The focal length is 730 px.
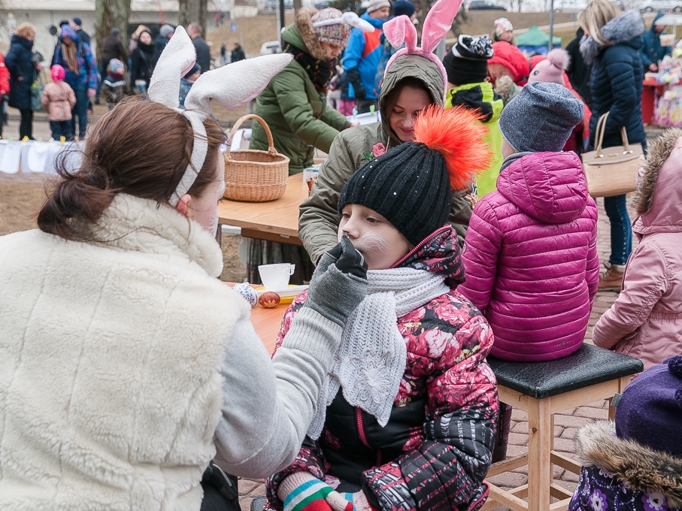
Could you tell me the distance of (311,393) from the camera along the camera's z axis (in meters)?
1.63

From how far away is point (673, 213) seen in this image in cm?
321

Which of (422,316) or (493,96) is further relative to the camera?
(493,96)

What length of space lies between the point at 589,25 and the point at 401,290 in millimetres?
4671

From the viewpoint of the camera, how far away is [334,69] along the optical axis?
490 centimetres

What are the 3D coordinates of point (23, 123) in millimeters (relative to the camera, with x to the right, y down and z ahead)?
(-5551, -2310, 12844)

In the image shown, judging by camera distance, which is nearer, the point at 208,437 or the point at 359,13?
the point at 208,437

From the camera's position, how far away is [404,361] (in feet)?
6.10

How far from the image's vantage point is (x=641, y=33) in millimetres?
5584

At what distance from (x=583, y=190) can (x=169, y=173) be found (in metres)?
1.76

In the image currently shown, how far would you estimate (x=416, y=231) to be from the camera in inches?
78.1

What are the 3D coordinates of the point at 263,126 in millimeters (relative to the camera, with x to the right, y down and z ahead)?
(-493, -823, 4646)

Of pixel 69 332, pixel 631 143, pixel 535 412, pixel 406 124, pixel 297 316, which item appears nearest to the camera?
pixel 69 332

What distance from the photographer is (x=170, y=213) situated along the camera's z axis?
1427 millimetres

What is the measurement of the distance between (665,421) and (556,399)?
2.16 ft

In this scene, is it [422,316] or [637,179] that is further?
[637,179]

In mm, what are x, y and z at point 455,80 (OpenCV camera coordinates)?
(742, -1135, 4699)

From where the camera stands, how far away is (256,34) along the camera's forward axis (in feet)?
143

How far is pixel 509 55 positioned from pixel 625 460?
18.2 ft

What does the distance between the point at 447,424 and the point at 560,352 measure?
106 centimetres

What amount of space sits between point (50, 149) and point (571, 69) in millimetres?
6677

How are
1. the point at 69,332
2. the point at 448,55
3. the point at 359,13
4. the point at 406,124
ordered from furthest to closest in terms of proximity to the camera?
the point at 359,13 → the point at 448,55 → the point at 406,124 → the point at 69,332

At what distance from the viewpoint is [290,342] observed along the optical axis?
166cm
